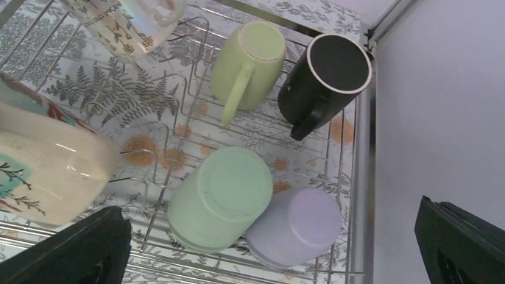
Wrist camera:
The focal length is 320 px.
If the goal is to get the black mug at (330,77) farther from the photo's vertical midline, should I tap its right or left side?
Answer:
Left.
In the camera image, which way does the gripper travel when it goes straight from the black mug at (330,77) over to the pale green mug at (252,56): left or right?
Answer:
Left.
